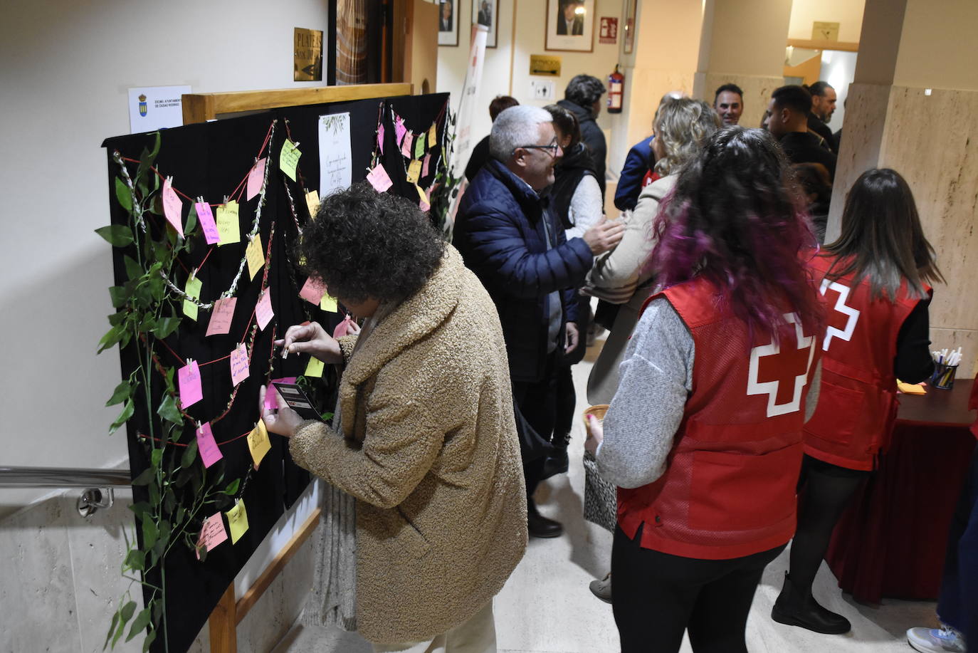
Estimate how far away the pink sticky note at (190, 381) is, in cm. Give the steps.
Opposite edges: (187, 360), (191, 405)
Actual span ≈ 8.3 cm
Apparent span = √((191 - 187)² + (405 - 360)²) = 45 px
Focal length ≈ 800 px
Depth = focal length · actual span / apparent span = 800 · 8.3 / 45 = 147.6 cm
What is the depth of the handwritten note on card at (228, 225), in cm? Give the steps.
Opposite edges: (227, 201), (229, 244)
Actual span ≈ 8.2 cm
Apparent span = √((229 - 227)² + (244 - 201)²) = 43 px
Depth = focal length · actual span / apparent span = 800 · 8.2 / 43 = 152.6 cm
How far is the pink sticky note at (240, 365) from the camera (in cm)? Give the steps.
Opposite edges: (238, 344), (241, 382)
Actual span ≈ 8.0 cm
Apparent span = √((241 - 238)² + (382 - 344)²) = 38 px
Depth = focal length · actual span / apparent span = 800 · 8.0 / 38 = 168.4 cm
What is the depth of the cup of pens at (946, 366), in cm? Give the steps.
Opposite edges: (946, 348), (946, 390)
Actual span ≈ 15.3 cm
Apparent span = 390 - 348 = 42 px
Depth = focal length · actual span / apparent span = 800 · 15.3 / 42 = 291.4 cm
